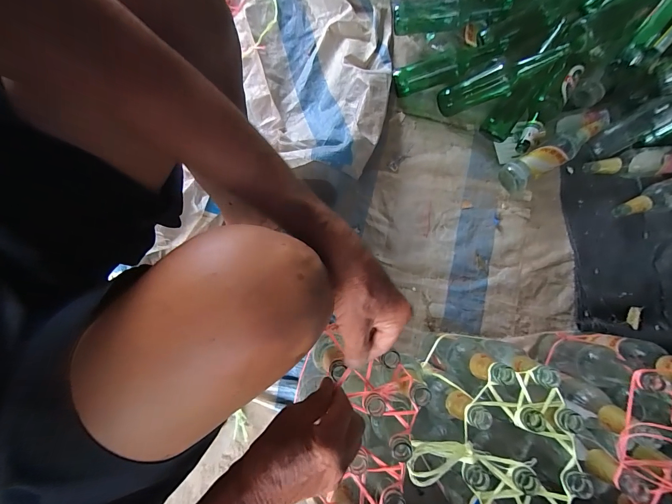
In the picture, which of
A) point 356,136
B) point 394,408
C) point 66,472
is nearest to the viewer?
point 66,472

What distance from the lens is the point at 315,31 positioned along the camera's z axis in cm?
91.0

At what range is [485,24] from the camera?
0.810m

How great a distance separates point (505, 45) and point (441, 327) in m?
0.702

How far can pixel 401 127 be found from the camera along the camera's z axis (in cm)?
83.2

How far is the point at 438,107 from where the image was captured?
2.754ft

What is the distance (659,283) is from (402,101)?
0.775 metres

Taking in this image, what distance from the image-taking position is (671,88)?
0.751 m

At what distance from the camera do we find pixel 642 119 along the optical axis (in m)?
0.756

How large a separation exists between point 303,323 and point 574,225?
863mm

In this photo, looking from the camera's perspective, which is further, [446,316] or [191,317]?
[446,316]

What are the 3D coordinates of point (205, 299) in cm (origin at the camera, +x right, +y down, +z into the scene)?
(-7.0, 2.6, 17.0)

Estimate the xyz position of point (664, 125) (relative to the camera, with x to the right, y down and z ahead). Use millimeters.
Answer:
(813, -313, 781)

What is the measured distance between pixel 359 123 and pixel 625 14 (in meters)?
0.656

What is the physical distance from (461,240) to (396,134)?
322mm

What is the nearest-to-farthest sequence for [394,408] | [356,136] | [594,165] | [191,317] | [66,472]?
[191,317], [66,472], [394,408], [356,136], [594,165]

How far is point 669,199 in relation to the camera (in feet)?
2.523

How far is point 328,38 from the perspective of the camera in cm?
89.6

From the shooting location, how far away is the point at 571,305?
0.736 metres

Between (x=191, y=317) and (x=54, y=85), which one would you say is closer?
(x=191, y=317)

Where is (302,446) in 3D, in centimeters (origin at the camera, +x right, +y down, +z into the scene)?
(-3.1, 18.1, 29.4)

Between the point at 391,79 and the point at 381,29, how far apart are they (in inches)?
10.29

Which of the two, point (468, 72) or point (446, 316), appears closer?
point (446, 316)
